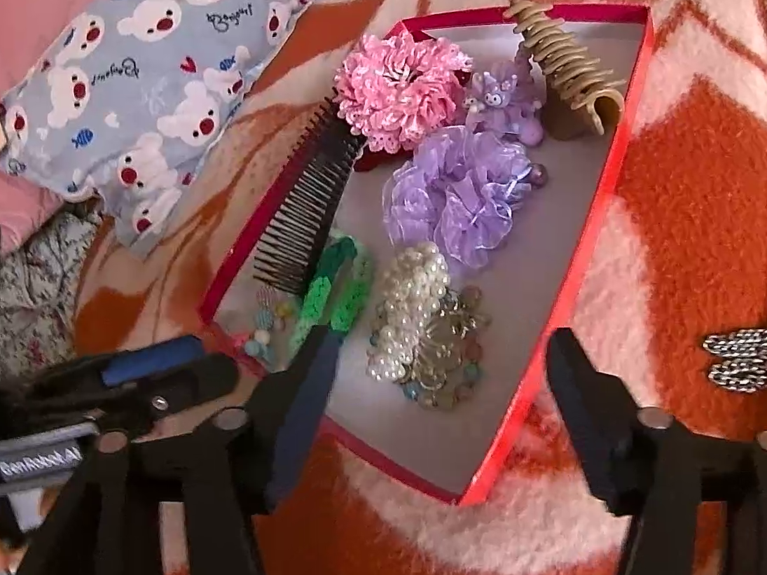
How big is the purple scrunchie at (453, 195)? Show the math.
Actual size ≈ 6.1 cm
Edge pixels: (433, 241), (483, 131)
Size in the image = sqrt((483 - 433)^2 + (241 - 131)^2) = 121 px
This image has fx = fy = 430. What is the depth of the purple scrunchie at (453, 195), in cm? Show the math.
Depth = focal length * actual size / size in the image = 430 * 6.1 / 121 = 21.7 cm
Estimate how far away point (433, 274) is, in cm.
20.3
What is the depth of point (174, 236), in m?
0.37
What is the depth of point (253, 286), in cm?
26.6
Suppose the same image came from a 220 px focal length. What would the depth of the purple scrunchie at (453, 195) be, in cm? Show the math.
Depth = focal length * actual size / size in the image = 220 * 6.1 / 121 = 11.1 cm
